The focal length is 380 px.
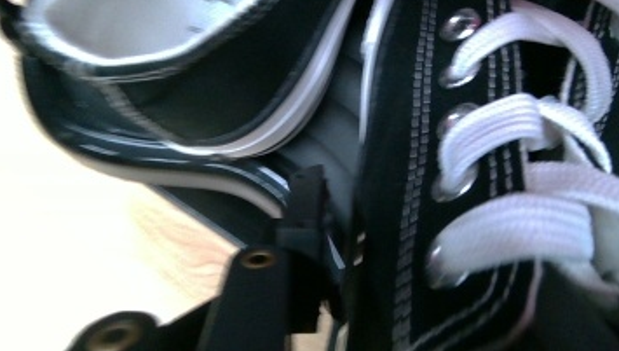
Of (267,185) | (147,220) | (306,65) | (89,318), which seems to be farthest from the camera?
(147,220)

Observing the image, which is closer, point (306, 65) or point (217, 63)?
point (217, 63)

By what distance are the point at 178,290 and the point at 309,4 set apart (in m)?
0.197

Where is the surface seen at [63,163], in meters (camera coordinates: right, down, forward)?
(-0.169, -0.009, 0.271)

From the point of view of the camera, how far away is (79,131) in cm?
16.2

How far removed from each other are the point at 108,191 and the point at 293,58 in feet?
0.665

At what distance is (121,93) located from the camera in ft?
0.295

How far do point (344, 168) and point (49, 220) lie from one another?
0.681 ft

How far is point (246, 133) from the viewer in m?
0.123

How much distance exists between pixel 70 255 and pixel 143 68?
0.687 ft

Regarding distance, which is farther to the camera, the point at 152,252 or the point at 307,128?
the point at 152,252

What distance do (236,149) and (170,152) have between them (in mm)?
44

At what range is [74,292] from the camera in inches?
9.42

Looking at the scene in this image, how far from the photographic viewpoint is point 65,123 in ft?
0.536

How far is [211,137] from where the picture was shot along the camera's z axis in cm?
11.8

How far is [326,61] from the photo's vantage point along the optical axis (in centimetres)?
12.6

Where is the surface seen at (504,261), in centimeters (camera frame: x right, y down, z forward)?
(3.6, 1.6, 6.8)

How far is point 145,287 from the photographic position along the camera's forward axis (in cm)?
24.3

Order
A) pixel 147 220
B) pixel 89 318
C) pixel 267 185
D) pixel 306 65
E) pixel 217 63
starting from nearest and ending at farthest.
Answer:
1. pixel 217 63
2. pixel 306 65
3. pixel 267 185
4. pixel 89 318
5. pixel 147 220

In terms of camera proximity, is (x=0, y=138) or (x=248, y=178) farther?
(x=0, y=138)

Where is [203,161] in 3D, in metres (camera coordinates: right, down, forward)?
(-0.043, -0.006, 0.158)

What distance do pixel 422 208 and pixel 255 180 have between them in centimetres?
9.0

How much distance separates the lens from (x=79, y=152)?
161 mm
